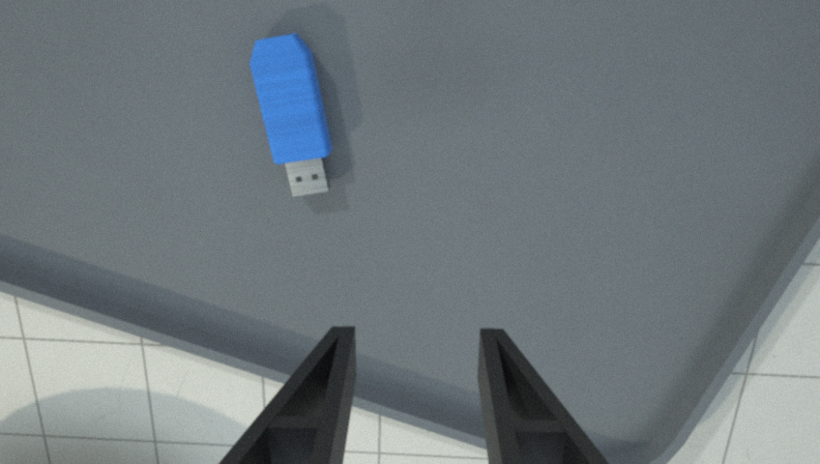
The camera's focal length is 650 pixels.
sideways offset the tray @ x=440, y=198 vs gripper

right 0.3 inches

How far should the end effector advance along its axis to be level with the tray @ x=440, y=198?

about 4.4 inches

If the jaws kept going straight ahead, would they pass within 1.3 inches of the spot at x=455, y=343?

no

